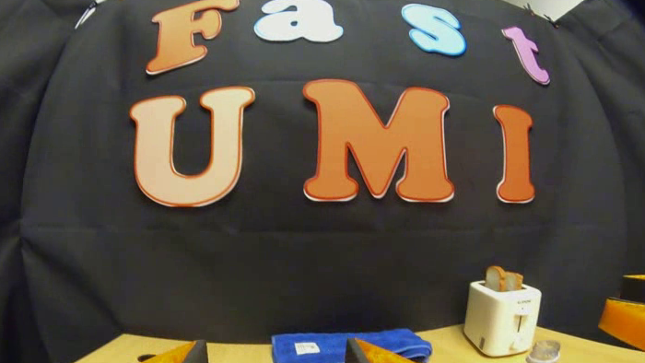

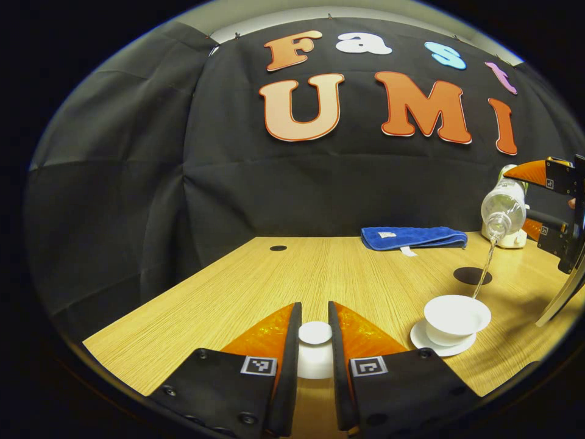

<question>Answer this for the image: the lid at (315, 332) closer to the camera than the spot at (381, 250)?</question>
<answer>yes</answer>
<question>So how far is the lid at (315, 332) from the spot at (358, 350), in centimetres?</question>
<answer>roughly 3.1 cm</answer>
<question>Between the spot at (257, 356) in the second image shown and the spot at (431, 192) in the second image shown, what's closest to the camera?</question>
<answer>the spot at (257, 356) in the second image shown</answer>
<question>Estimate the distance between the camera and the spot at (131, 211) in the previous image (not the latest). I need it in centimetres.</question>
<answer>roughly 57.2 cm</answer>
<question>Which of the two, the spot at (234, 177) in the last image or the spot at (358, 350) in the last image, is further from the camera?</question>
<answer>the spot at (234, 177) in the last image</answer>
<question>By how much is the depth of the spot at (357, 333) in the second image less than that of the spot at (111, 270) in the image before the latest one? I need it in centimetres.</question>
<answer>44.3 cm</answer>
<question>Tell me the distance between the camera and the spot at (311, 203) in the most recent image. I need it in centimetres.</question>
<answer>roughly 68.2 cm</answer>
